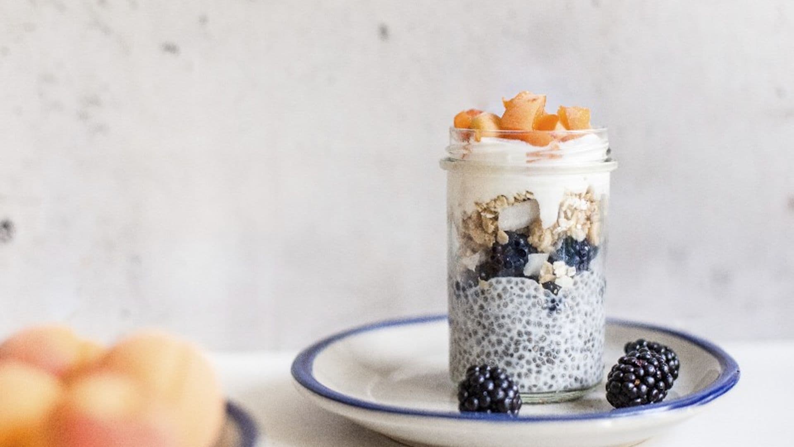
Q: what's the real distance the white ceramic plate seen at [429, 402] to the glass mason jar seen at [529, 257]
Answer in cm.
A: That's roughly 8.0 cm.
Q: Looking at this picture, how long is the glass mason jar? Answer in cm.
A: That's around 11.6 cm.
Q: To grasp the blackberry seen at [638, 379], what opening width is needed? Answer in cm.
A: It measures about 2.2 cm.
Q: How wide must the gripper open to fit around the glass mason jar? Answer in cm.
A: roughly 6.7 cm
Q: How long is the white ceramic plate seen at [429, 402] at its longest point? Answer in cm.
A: Estimated 18.7 cm.
